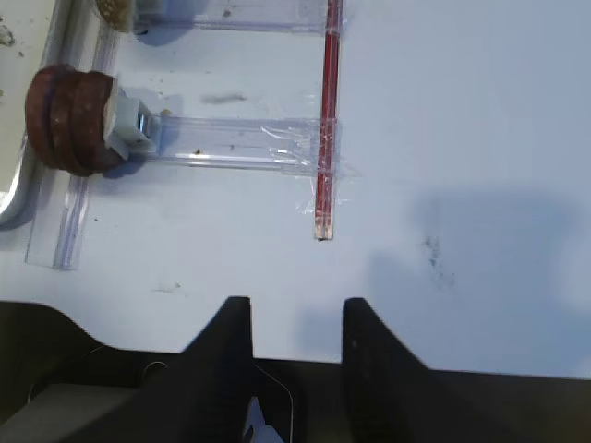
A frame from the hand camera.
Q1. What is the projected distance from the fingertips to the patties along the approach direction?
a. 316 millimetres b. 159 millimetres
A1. b. 159 millimetres

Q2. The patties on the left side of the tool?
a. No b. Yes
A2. b. Yes

